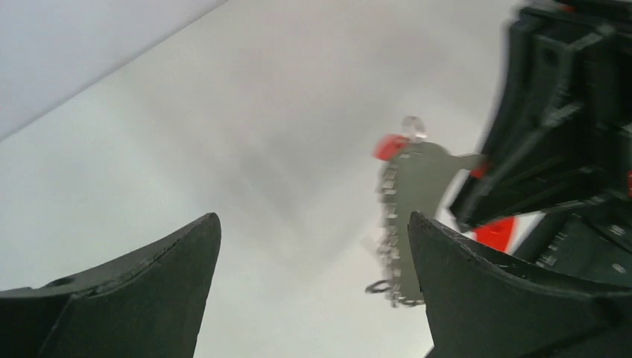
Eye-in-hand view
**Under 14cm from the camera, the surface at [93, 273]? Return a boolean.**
true

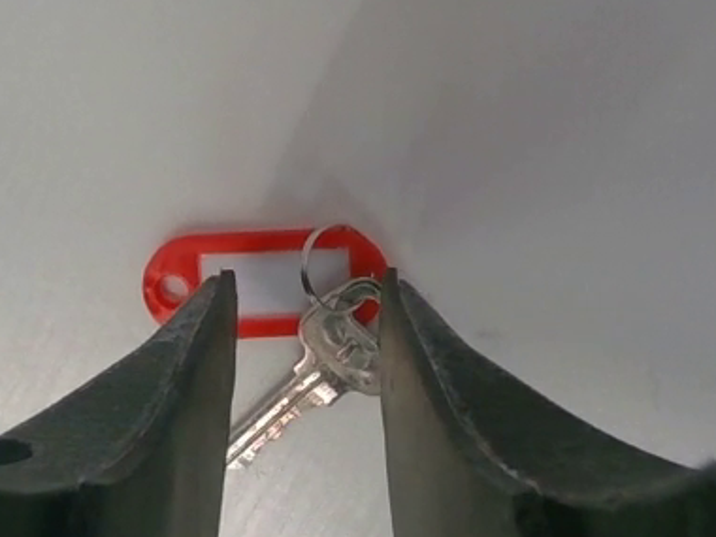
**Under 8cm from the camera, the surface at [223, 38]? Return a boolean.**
false

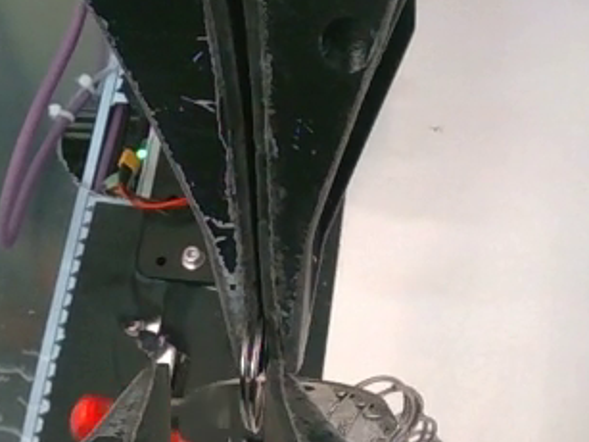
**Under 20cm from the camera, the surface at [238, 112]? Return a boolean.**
true

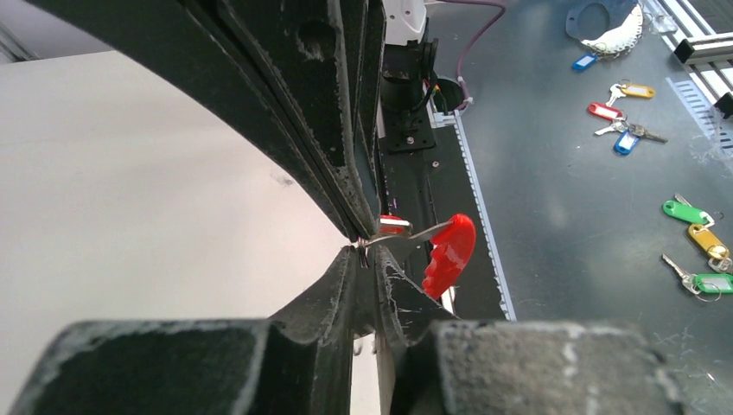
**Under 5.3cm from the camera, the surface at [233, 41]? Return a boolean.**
false

